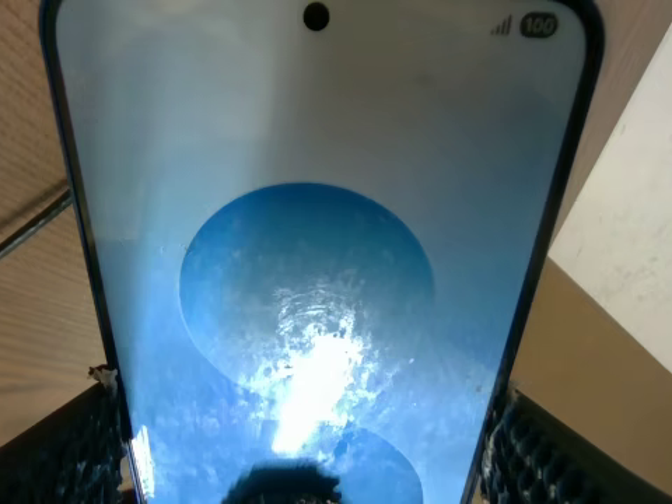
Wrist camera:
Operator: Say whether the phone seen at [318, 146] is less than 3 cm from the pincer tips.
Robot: no
